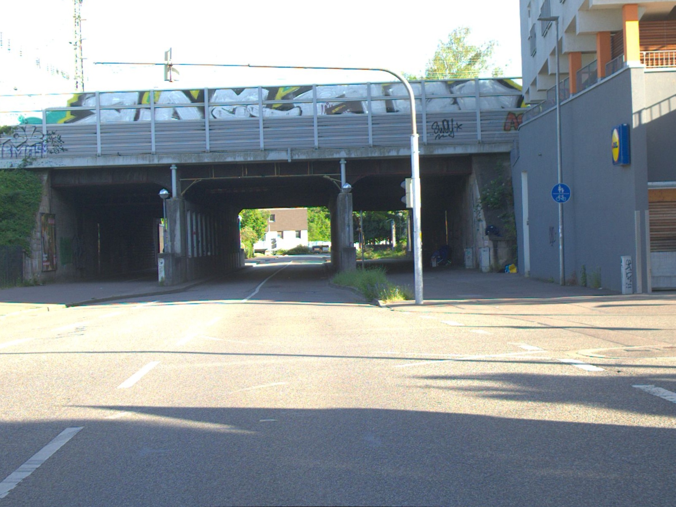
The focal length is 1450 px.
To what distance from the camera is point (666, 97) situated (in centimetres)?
3658

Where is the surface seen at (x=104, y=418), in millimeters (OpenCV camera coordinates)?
(-2014, 1421, 12477)

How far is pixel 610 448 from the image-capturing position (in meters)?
10.4

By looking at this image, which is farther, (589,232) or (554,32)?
(554,32)

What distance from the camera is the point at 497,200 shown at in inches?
2501

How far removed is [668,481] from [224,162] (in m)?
59.6

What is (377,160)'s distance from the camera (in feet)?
225

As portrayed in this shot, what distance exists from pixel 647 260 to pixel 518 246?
25340 mm

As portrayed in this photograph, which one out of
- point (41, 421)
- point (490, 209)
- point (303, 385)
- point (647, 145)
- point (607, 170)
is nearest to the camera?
point (41, 421)

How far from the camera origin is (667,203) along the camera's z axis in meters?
36.5

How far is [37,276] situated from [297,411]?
164 feet

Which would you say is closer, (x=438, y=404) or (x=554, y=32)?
(x=438, y=404)

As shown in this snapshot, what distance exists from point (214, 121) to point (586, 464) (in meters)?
58.0

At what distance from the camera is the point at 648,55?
3594 cm

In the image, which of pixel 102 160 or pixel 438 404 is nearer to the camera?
pixel 438 404

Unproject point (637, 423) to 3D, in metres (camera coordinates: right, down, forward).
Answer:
(2.40, 1.35, 11.62)

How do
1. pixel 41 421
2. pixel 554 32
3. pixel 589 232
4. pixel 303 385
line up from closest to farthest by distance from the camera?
pixel 41 421 → pixel 303 385 → pixel 589 232 → pixel 554 32

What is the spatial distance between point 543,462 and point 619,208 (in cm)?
3006

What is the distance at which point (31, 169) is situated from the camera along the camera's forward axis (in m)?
66.6

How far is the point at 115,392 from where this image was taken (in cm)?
1468

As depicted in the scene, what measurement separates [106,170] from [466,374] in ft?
178

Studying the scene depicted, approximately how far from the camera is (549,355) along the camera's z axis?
59.8 feet

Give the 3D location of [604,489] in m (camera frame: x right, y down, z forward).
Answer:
(1.61, 1.41, 8.75)
